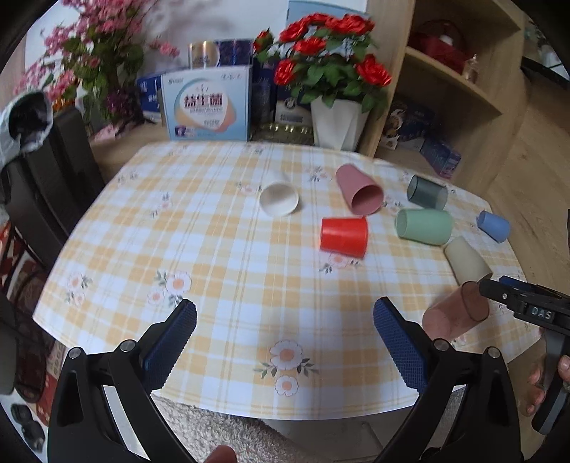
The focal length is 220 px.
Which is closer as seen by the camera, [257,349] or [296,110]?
[257,349]

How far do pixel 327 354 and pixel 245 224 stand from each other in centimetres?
23.8

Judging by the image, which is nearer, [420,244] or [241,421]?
[241,421]

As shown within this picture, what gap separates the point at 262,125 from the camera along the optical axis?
0.72 m

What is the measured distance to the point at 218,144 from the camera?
21.71 inches

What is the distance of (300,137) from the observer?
680 mm

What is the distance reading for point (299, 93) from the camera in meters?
0.44

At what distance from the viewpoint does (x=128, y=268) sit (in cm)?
28.0

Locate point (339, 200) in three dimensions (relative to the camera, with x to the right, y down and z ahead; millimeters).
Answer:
(113, -74, 435)

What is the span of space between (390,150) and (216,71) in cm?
66.2

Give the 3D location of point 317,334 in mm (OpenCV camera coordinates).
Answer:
(42, 123, 256)

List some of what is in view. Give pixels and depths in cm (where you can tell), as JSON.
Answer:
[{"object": "wooden shelf", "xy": [465, 87]}, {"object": "dark chair", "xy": [46, 171]}, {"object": "white vase", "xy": [338, 121], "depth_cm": 49.4}]

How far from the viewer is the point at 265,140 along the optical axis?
64.1 centimetres

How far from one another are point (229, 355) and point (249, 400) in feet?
0.20

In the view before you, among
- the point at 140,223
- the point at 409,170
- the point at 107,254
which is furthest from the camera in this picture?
the point at 409,170

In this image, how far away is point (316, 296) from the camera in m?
0.29

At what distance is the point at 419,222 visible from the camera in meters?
0.34

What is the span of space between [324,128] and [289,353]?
0.53m
